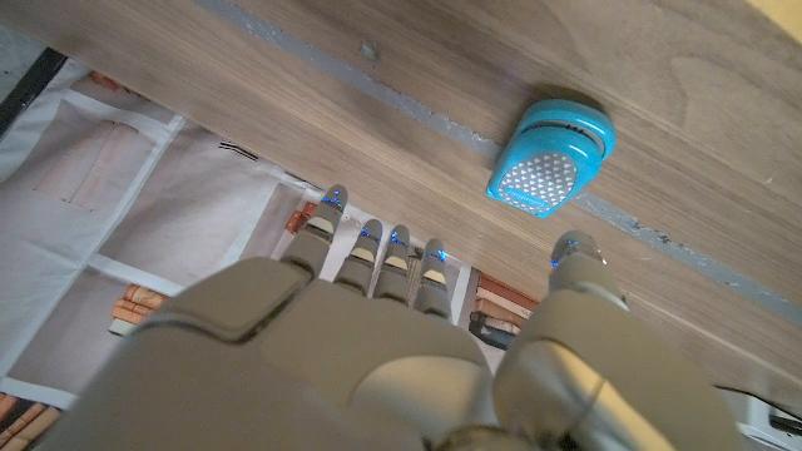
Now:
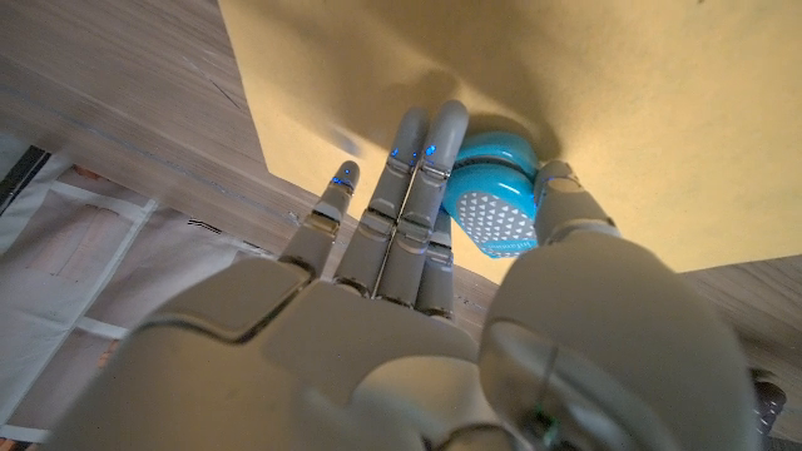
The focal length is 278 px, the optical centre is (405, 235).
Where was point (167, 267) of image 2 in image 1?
[193, 199]
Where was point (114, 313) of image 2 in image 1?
[131, 252]
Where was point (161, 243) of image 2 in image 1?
[186, 169]
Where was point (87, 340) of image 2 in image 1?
[99, 281]
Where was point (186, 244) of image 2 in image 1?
[216, 172]
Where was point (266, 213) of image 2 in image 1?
[318, 76]
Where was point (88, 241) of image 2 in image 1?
[104, 162]
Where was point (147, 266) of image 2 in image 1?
[170, 196]
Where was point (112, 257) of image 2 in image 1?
[130, 183]
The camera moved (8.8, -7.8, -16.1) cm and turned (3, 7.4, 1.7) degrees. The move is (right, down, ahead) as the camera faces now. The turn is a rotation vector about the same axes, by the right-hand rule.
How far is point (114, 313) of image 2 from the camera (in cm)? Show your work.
Match in image 1: (131, 252)
Lens distortion: small
With the camera's turn undone = (131, 252) rotated by (-3, -7.4, -1.7) degrees = (48, 281)
Parallax in x = 48 − 114 = -66 px
Pixels from centre = 48 − 405 = -357 px
Depth = (focal length × move right − pixels from centre × move ahead) / parallax = (278 × 8.8 − (-357) × (-16.1)) / (-66) = (2446.4 − 5747.7) / (-66) = -3301.3 / (-66) = 50.0 cm
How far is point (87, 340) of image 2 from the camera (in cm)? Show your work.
Match in image 1: (99, 281)
Lens distortion: small, but non-square pixels can throw off triangulation
Estimated depth ≈ 48.5 cm
